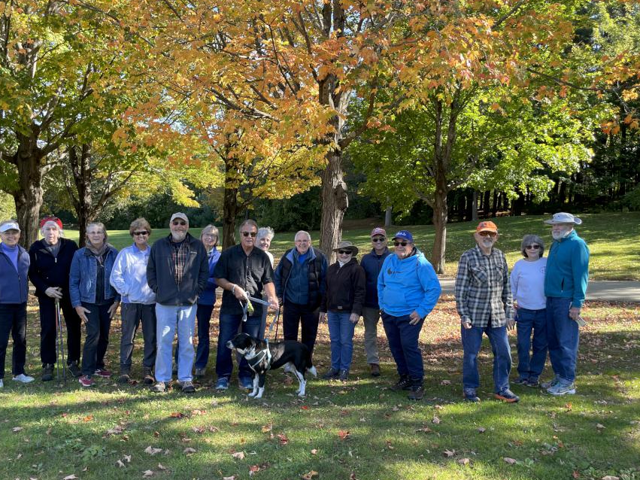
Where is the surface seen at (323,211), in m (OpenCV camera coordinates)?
(0.05, -0.56, 10.14)

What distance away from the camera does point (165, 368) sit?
20.3ft

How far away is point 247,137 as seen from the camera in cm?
838

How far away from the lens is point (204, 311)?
6.75m

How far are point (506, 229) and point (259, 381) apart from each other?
29.0 metres

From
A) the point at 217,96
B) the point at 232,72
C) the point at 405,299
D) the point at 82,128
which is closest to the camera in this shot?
the point at 405,299

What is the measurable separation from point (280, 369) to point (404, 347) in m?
2.06

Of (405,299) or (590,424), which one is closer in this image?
(590,424)

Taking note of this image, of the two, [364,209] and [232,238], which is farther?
[364,209]

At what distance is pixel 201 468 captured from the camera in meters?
4.07

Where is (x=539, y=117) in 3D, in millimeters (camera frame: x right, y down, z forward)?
(6451, -3591, 15747)

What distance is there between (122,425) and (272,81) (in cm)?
512

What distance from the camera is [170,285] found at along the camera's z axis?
6.14m

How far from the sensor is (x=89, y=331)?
21.4 ft

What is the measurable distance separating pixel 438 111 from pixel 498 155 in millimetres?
5036

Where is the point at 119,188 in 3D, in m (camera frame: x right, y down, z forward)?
(-8.76, -2.25, 22.39)

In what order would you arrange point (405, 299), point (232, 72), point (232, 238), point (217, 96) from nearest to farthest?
point (405, 299), point (232, 72), point (217, 96), point (232, 238)

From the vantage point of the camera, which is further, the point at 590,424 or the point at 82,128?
the point at 82,128

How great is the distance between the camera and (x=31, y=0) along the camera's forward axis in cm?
799

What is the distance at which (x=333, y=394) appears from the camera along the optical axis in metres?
6.10

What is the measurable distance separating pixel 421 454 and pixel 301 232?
323 cm

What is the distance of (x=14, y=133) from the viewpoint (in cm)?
1535

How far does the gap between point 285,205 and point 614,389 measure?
143ft
